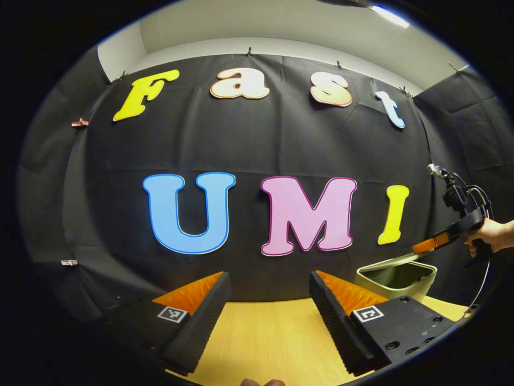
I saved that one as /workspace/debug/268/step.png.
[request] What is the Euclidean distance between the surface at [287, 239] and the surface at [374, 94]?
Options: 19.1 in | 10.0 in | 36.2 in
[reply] 36.2 in
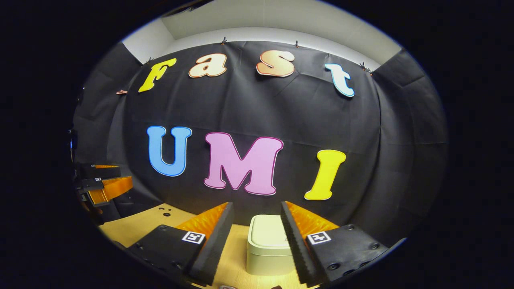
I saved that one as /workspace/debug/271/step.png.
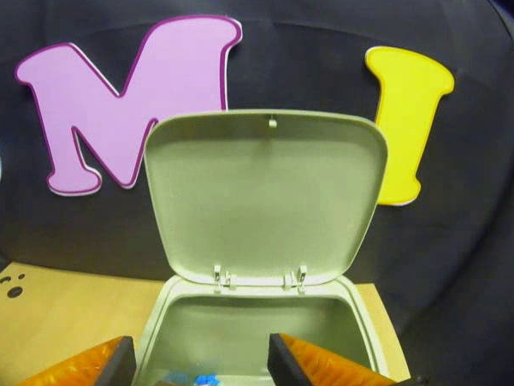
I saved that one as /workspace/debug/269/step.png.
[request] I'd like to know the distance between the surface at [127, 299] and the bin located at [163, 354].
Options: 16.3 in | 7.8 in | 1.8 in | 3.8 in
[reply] 16.3 in
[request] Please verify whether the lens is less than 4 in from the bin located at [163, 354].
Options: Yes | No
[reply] No
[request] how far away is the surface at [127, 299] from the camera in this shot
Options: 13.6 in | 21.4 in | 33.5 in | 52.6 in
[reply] 21.4 in
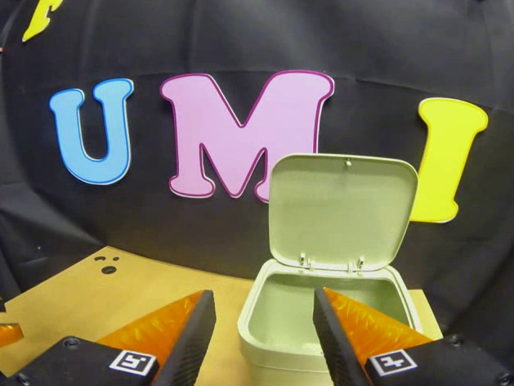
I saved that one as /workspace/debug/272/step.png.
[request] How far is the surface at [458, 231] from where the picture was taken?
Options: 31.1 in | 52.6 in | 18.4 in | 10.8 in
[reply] 18.4 in
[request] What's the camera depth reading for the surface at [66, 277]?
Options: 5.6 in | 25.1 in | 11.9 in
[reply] 25.1 in
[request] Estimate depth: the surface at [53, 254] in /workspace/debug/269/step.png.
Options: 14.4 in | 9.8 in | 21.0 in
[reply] 21.0 in
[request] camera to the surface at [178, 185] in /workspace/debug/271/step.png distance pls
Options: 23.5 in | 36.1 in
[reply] 23.5 in
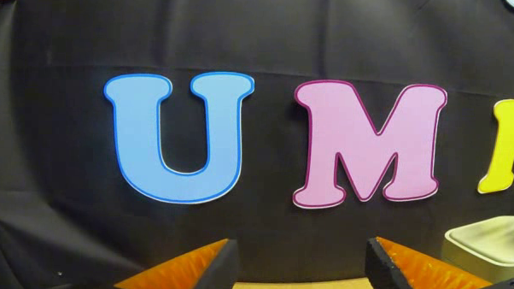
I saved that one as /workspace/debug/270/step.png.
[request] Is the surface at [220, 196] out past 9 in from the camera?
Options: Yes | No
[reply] Yes
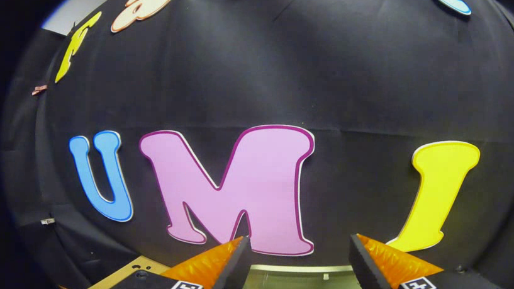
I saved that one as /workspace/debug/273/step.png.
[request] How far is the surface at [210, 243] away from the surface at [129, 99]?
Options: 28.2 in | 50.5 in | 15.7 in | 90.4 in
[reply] 15.7 in
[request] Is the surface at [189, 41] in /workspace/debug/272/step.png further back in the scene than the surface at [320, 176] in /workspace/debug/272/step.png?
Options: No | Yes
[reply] Yes
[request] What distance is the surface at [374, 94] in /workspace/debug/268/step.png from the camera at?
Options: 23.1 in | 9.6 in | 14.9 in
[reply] 23.1 in
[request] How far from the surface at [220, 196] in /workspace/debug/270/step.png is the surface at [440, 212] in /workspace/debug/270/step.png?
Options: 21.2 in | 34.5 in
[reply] 21.2 in
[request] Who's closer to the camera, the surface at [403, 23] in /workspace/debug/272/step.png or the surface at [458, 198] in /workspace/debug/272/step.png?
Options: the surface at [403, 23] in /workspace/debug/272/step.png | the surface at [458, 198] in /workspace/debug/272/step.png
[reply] the surface at [403, 23] in /workspace/debug/272/step.png
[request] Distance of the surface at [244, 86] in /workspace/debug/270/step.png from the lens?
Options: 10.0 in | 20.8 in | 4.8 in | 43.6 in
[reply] 20.8 in
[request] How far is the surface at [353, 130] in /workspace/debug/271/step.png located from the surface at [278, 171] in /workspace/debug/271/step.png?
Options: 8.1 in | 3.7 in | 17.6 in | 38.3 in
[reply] 17.6 in
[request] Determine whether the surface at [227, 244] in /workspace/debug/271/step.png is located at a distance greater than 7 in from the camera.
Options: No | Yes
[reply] Yes
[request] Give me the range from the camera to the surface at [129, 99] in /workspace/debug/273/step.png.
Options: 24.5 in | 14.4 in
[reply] 14.4 in
